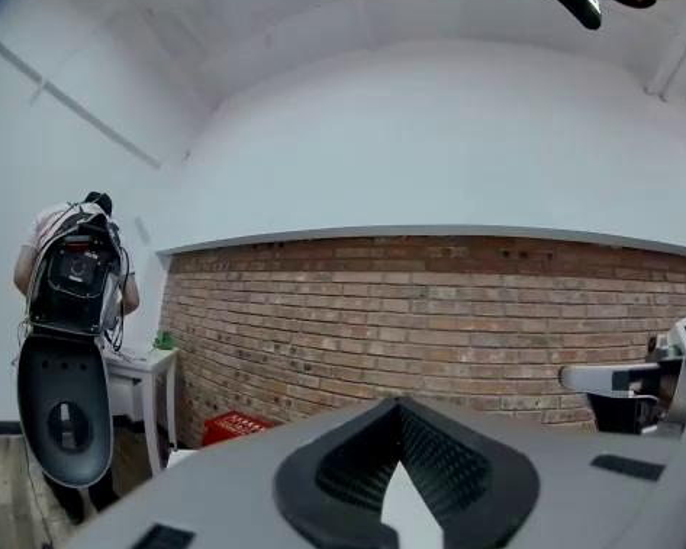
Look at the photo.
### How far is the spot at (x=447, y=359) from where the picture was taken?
It's roughly 0.713 metres from the lens.

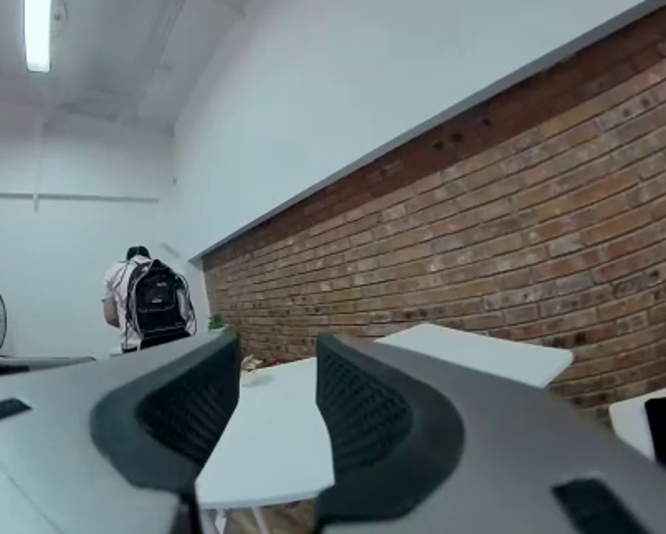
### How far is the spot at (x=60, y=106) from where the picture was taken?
It's roughly 1.262 metres from the lens.

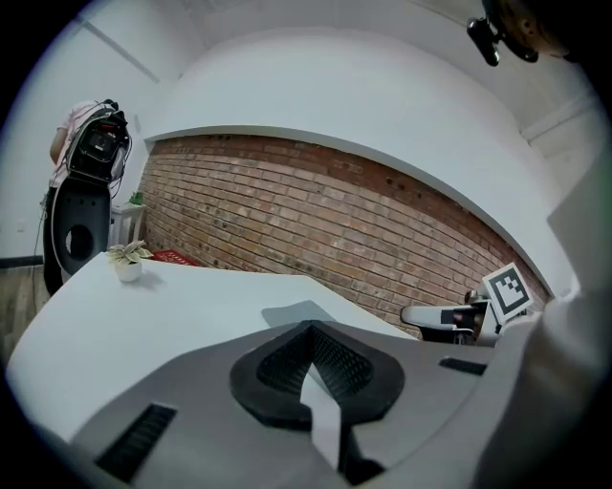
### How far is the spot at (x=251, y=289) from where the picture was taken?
It's roughly 0.400 metres from the lens.

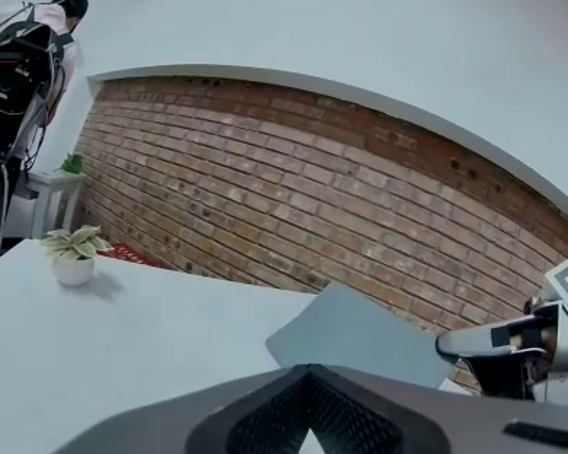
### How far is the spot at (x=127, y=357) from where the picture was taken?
It's roughly 0.184 metres from the lens.

